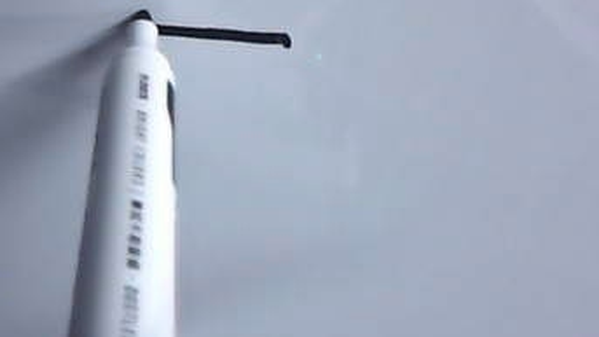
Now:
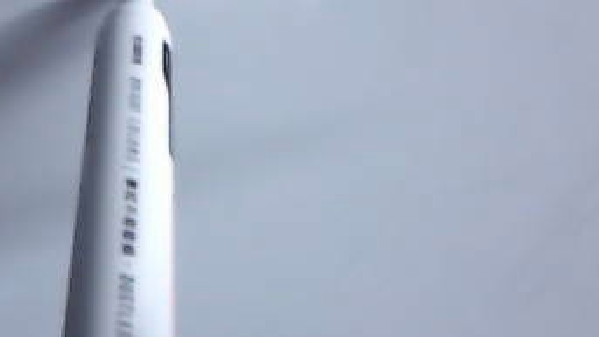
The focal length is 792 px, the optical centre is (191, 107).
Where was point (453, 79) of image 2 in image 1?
out of view
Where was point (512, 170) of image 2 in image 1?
out of view
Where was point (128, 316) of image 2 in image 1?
moved
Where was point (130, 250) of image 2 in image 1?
moved
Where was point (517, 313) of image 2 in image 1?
out of view
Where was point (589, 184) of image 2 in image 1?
out of view
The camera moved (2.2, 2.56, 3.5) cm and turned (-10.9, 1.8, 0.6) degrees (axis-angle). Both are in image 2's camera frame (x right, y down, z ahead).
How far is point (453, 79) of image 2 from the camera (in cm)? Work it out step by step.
In image 1: out of view, so can't triangulate
Depth ~ 18.4 cm
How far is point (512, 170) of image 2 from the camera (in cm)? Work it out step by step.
In image 1: out of view, so can't triangulate
Depth ~ 19.8 cm
